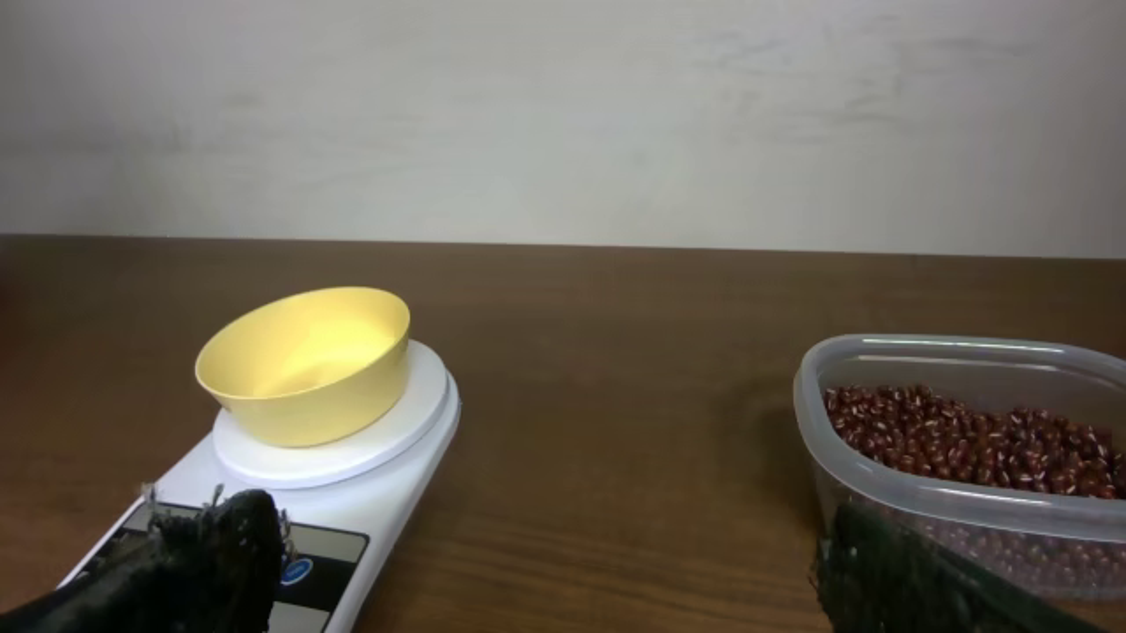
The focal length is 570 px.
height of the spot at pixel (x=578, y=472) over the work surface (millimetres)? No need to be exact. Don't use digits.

zero millimetres

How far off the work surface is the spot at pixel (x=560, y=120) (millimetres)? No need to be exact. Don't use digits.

one hundred thirty-six millimetres

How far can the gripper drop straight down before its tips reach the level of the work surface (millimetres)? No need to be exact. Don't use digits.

one hundred seventy-four millimetres

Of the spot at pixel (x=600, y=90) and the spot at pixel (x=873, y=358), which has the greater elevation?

the spot at pixel (x=600, y=90)

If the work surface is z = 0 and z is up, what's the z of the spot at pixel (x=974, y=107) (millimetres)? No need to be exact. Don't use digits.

one hundred thirty-eight millimetres

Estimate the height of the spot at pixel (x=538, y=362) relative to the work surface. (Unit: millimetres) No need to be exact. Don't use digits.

zero millimetres

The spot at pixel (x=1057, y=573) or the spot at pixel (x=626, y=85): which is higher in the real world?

the spot at pixel (x=626, y=85)

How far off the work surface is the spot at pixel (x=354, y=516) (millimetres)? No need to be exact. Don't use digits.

twenty-three millimetres

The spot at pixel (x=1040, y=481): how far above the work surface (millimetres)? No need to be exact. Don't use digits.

forty millimetres

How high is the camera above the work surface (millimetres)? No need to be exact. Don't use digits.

two hundred fifty-one millimetres

